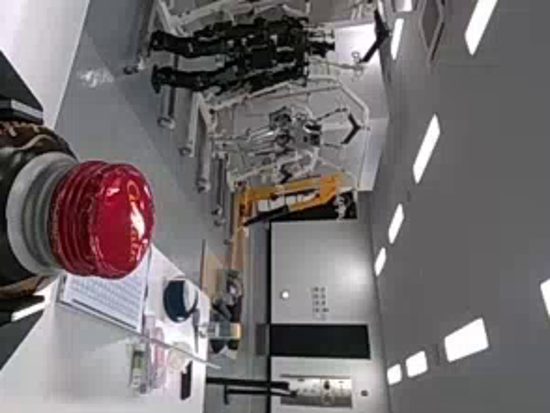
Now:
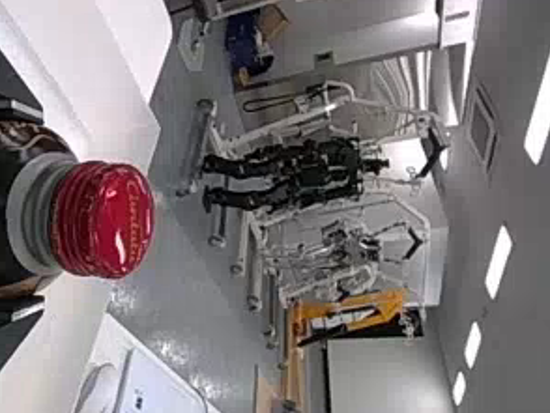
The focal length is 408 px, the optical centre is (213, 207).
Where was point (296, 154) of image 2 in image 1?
[246, 33]
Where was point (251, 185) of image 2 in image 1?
[200, 65]
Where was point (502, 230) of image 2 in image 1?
[433, 120]
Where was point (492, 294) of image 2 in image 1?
[417, 179]
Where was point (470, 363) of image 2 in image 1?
[391, 240]
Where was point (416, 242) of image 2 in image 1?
[355, 127]
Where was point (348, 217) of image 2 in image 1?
[295, 103]
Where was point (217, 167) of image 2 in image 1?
[166, 45]
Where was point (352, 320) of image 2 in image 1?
[294, 202]
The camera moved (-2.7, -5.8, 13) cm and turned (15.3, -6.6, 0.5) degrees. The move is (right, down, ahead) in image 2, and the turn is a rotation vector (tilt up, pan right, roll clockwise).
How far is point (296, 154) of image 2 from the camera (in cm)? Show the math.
In image 1: (246, 33)
Lens distortion: small
Corrected for the turn = (246, 33) rotated by (-15.3, 6.6, -0.5) degrees = (289, 149)
Parallax in x = 289 - 296 = -7 px, too small to triangulate
Depth by eye: about 275.6 cm
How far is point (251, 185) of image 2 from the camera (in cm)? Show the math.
In image 1: (200, 65)
Lens distortion: small
Corrected for the turn = (200, 65) rotated by (-15.3, 6.6, -0.5) degrees = (246, 179)
Parallax in y = 179 - 185 = -6 px, too small to triangulate
Depth by eye: about 337.7 cm
